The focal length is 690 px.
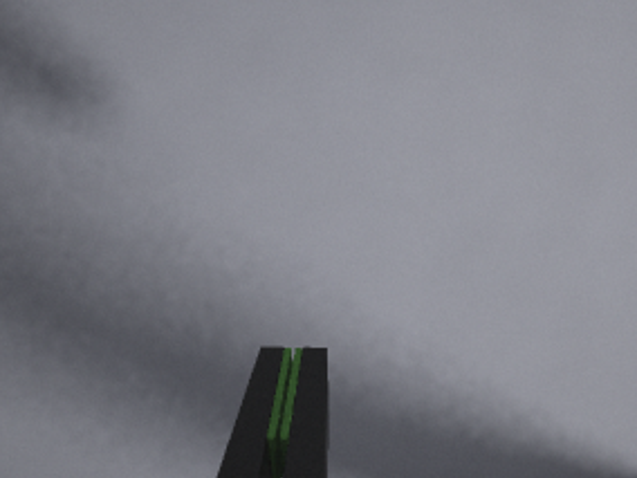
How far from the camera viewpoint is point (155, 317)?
0.286m

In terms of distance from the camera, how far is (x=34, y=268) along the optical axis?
0.926 feet

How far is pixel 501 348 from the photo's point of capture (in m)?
0.281

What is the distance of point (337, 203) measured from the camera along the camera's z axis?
0.857 feet

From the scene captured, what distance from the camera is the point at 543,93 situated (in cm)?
24.0
